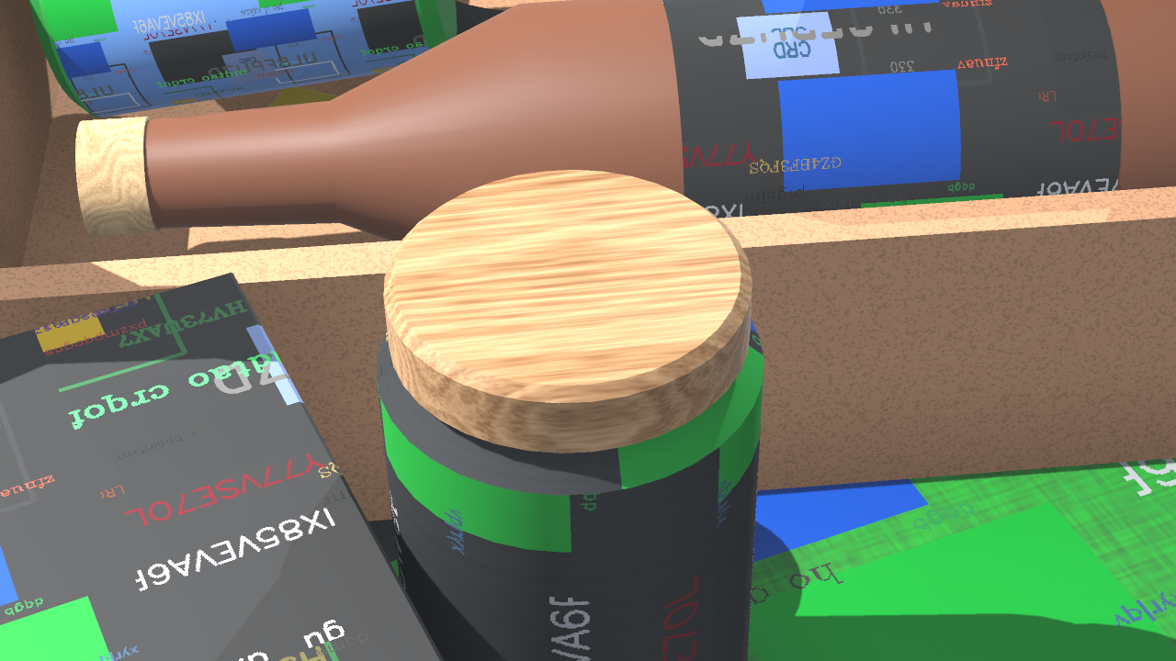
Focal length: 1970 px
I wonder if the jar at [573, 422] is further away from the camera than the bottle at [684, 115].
nope

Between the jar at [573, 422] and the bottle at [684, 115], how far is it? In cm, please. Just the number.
18.0

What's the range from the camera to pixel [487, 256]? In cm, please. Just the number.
34.2

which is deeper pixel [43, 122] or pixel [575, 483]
pixel [43, 122]

